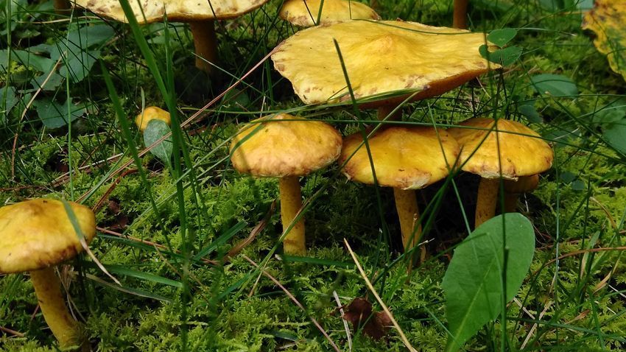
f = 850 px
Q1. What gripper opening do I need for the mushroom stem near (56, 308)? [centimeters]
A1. 0.8

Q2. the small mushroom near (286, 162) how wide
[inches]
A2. 1.3

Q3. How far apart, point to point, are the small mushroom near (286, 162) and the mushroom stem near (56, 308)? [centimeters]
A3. 8.5

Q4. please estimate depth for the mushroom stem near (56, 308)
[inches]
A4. 10.4

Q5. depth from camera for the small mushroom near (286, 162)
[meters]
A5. 0.274

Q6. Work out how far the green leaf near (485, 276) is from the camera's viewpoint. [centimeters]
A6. 25.8

